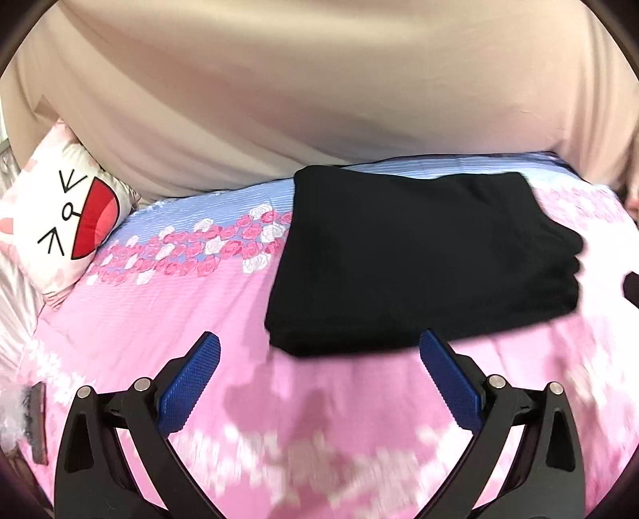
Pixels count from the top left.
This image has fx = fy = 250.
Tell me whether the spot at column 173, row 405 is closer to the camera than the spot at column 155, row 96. Yes
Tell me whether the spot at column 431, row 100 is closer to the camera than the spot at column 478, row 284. No
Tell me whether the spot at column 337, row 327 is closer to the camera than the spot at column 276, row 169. Yes
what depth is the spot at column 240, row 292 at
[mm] 247 millimeters
